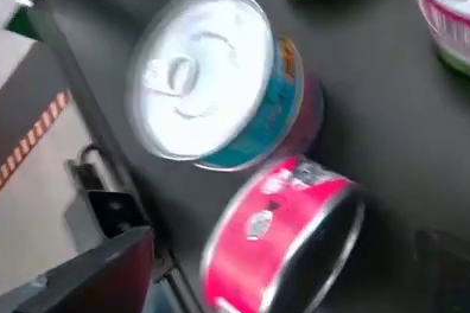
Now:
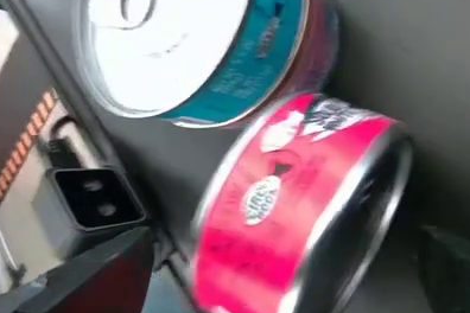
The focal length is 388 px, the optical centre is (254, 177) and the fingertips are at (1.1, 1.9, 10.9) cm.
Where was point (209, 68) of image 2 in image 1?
[232, 133]
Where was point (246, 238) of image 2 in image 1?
[245, 250]
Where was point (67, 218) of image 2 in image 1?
[95, 229]
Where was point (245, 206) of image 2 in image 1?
[247, 228]
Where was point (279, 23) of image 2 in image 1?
[281, 109]
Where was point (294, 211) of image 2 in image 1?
[279, 235]
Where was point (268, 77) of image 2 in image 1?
[271, 142]
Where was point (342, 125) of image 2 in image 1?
[315, 182]
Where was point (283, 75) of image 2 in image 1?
[281, 140]
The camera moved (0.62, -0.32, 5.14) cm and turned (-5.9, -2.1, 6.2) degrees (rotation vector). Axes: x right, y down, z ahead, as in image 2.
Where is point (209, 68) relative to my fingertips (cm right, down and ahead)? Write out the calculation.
Match in image 1: (232, 133)
Lens distortion: small
With the camera's turn undone = (232, 133) rotated by (5.9, 2.1, -6.2) degrees = (239, 94)
Shift in x = 239 - 209 = 30 px
Pixels from centre = 239 - 254 = -15 px
Depth = (focal length * move right - pixels from centre * move ahead) / shift = (388 * 0.62 - (-15) * 5.14) / 30 = (240.56 - (-77.1)) / 30 = 317.66 / 30 = 10.6 cm
Right of the camera = (x - centre x) * depth / focal length = (209 - 254) * 10.6 / 388 = -1.2 cm
Down from the camera = (y - centre y) * depth / focal length = (68 - 177) * 10.6 / 388 = -3.0 cm
From the fingertips = (right, down, depth) - fingertips = (-1.2, -3.0, 10.6) - (1.1, 1.9, 10.9) = (-2.3, -4.9, -0.3) cm
Between the fingers? no
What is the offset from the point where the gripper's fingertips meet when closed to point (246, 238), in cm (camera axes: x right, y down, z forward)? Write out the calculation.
Match in image 1: (245, 250)
Lens distortion: small
With the camera's turn undone = (245, 250) rotated by (5.9, 2.1, -6.2) degrees = (265, 209)
Shift in y = 209 - 238 = -29 px
Pixels from centre = 209 - 177 = 32 px
Depth = (focal length * move down - pixels from centre * move ahead) / shift = (388 * (-0.32) - 32 * 5.14) / (-29) = (-124.16 - 164.48) / (-29) = -288.64 / (-29) = 10.0 cm
Right of the camera = (x - centre x) * depth / focal length = (246 - 254) * 10.0 / 388 = -0.2 cm
Down from the camera = (y - centre y) * depth / focal length = (238 - 177) * 10.0 / 388 = 1.6 cm
From the fingertips = (right, down, depth) - fingertips = (-0.2, 1.6, 10.0) - (1.1, 1.9, 10.9) = (-1.3, -0.3, -0.9) cm
Between the fingers? yes
